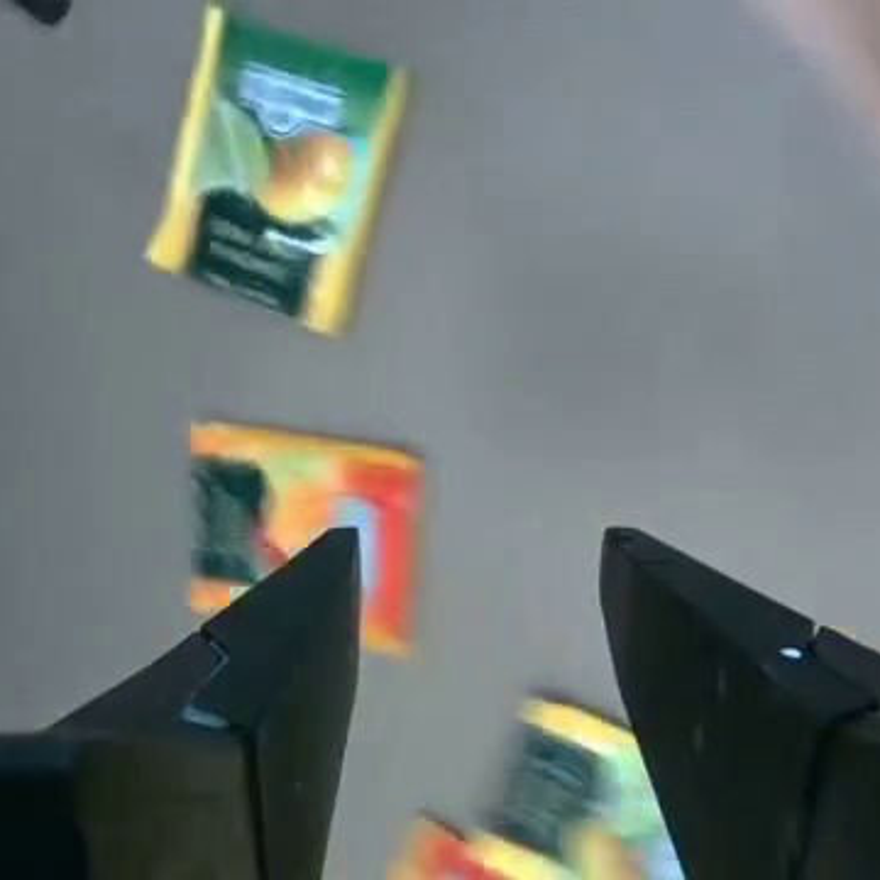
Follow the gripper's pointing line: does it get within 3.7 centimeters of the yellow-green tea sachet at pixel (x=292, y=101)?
No
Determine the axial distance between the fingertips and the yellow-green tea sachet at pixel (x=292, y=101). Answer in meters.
Estimated 0.150 meters.
